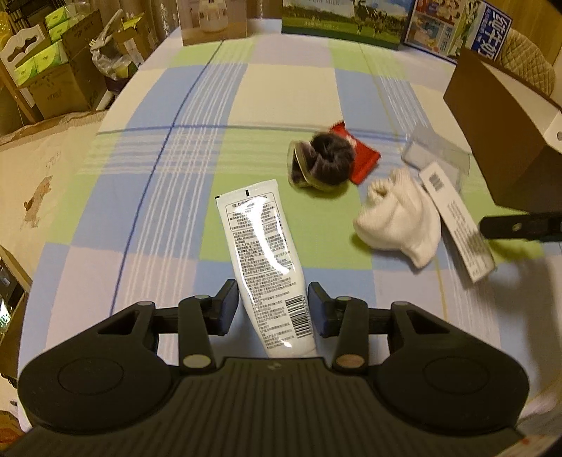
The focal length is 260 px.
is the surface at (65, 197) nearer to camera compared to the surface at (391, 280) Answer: no
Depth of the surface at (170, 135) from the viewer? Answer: 28.9 cm
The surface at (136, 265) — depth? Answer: 20.6 cm
